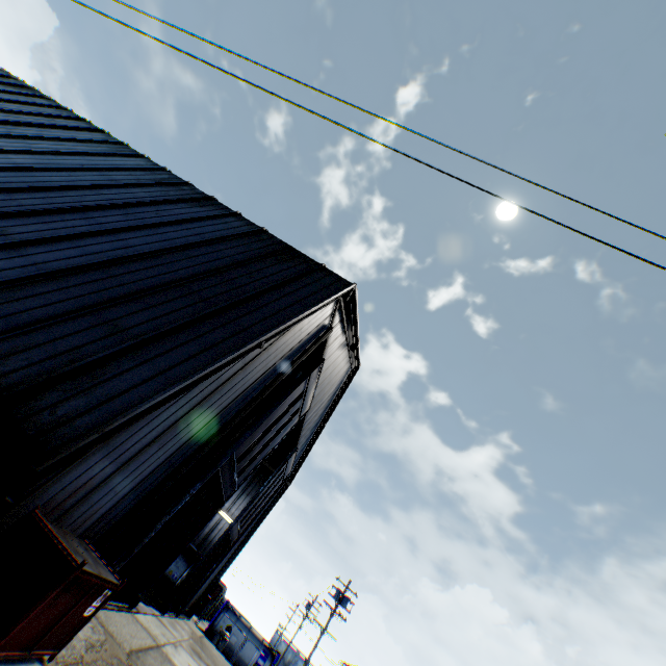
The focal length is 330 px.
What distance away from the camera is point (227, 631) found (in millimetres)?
28719

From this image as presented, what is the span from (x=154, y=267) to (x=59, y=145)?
358 inches

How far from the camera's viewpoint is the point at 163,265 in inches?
363

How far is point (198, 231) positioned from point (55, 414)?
7713 mm

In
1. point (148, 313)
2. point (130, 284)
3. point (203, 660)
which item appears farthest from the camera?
point (203, 660)

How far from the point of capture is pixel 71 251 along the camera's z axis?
8422 mm

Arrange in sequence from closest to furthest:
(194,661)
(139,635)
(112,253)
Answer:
(112,253), (139,635), (194,661)

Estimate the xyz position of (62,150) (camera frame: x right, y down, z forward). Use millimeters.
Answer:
(-10377, -7018, 12797)

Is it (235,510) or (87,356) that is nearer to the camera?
(87,356)

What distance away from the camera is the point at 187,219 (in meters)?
11.6

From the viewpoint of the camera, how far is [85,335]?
21.7 feet

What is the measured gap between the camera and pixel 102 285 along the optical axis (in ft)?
25.7

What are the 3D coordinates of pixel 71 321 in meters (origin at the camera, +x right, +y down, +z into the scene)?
(-5.32, -0.24, 6.77)

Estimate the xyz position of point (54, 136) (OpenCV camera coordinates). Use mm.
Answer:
(-11057, -7791, 13227)

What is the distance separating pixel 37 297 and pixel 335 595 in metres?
31.5

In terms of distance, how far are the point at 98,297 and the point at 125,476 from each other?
157 inches

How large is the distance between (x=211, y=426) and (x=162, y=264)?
4718 mm

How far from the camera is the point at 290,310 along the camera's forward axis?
31.3ft

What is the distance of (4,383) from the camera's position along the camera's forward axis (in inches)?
212

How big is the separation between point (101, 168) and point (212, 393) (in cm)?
1039

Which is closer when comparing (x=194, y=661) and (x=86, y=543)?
(x=86, y=543)

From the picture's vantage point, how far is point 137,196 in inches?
469

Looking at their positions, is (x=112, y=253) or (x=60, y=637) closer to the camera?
(x=60, y=637)
